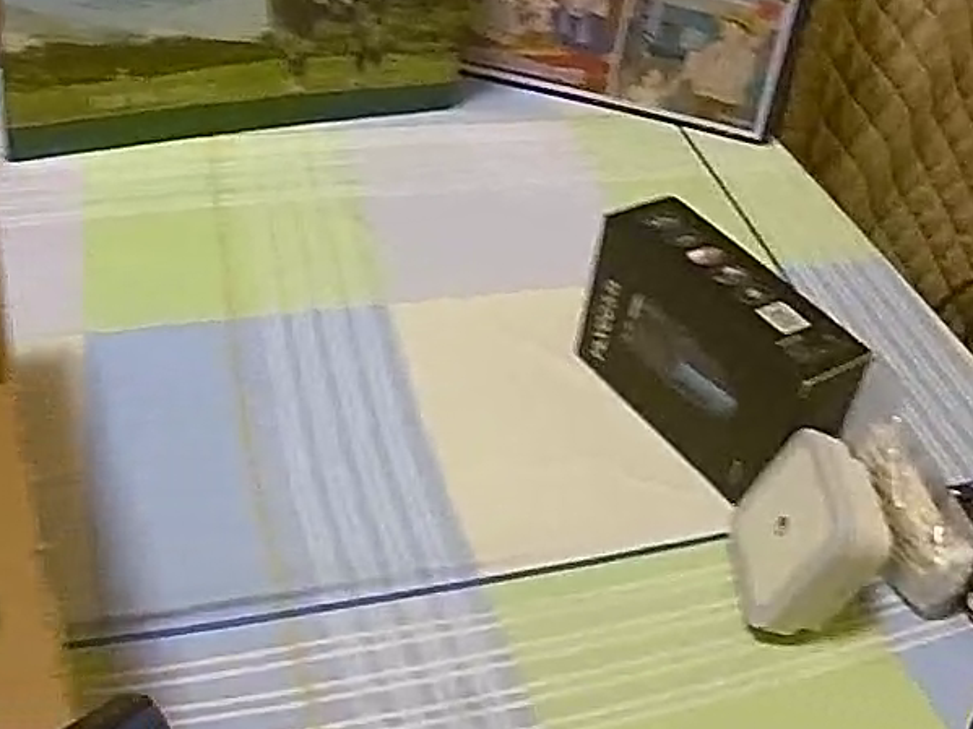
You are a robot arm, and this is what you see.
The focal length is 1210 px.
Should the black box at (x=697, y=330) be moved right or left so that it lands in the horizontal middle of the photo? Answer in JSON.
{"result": "left"}

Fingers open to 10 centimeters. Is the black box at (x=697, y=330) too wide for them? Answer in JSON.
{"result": false}

